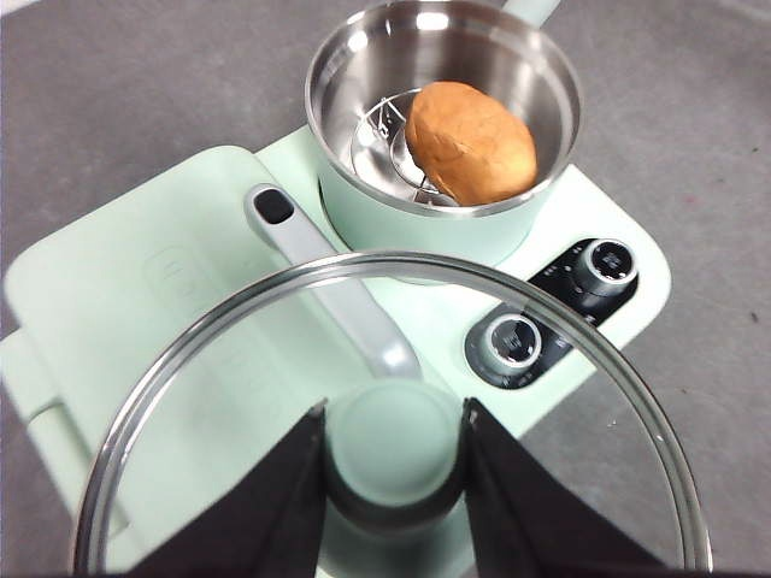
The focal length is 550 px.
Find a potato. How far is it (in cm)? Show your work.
Position in the image: (470, 143)
Opposite edges: (436, 187), (502, 104)
Apparent size = sqrt((502 - 436)**2 + (187 - 104)**2) = 106 px
Actual size ~ 5.9 cm
Distance = focal length * actual size / apparent size = 550 * 5.9 / 106 = 30.6 cm
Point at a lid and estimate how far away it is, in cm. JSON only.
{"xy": [386, 363], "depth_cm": 26.4}
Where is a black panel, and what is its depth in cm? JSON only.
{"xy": [561, 281], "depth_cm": 35.5}
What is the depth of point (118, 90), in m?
0.479
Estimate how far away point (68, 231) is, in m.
0.323
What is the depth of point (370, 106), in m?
0.356
